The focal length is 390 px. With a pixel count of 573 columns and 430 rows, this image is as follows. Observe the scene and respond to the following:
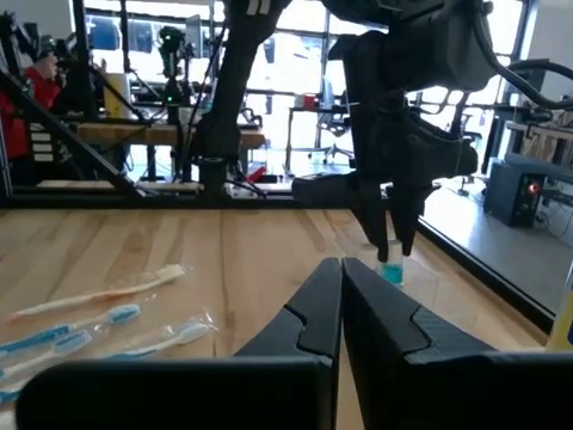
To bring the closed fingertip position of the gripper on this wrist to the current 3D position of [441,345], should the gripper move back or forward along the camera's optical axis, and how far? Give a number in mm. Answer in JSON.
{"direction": "back", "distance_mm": 50}

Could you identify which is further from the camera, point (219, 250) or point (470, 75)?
point (219, 250)

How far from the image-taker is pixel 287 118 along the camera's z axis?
4366 millimetres

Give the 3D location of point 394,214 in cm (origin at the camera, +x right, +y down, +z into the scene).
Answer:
(10.9, -0.1, 38.2)

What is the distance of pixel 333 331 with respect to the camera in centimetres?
6.4

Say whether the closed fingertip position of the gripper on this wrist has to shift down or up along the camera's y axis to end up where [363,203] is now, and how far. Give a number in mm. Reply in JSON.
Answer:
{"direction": "up", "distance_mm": 28}

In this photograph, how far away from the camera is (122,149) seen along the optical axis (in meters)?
1.714

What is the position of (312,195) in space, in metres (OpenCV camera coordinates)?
(0.024, -0.018, 0.347)

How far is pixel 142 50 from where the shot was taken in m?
3.763

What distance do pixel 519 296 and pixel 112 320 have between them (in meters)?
0.464

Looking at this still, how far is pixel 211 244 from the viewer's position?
0.589 metres

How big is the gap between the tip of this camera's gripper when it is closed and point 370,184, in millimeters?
253

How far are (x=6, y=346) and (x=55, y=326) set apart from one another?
4.4 cm

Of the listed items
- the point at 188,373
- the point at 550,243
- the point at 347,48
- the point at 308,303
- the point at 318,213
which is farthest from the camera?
the point at 550,243

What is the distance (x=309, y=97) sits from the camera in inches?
169.93

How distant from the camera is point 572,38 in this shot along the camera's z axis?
145.93 inches

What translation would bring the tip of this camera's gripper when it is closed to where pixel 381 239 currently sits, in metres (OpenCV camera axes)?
(0.077, 0.007, 0.270)

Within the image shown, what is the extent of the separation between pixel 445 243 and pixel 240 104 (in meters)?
0.411

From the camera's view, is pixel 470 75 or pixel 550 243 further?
pixel 550 243

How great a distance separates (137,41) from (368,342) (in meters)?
4.301

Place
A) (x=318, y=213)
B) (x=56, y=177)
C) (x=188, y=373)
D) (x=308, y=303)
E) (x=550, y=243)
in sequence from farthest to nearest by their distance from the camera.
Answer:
1. (x=550, y=243)
2. (x=56, y=177)
3. (x=318, y=213)
4. (x=308, y=303)
5. (x=188, y=373)

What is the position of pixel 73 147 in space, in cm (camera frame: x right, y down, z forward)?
(-35.8, -11.4, 67.3)

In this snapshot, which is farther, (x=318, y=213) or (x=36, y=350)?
(x=318, y=213)

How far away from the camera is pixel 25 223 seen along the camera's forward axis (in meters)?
0.627

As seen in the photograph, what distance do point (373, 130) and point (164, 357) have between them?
0.273m

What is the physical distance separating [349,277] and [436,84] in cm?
26.2

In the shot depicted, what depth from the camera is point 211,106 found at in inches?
26.21
